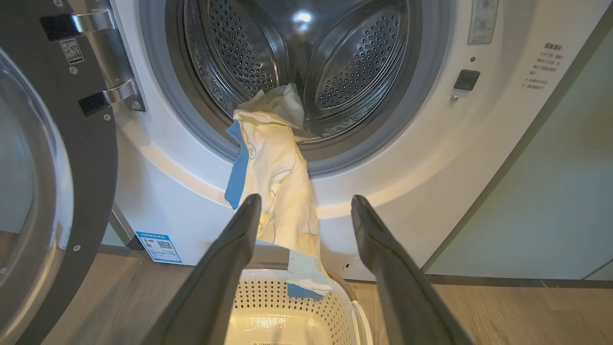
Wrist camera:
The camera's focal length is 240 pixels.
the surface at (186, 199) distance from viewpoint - 0.386 metres
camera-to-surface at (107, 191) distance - 0.273 metres
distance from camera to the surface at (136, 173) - 0.353 metres
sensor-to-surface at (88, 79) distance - 0.225 metres
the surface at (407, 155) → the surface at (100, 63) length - 0.386 metres
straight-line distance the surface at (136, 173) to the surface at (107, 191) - 0.085 metres
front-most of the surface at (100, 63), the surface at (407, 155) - the surface at (100, 63)
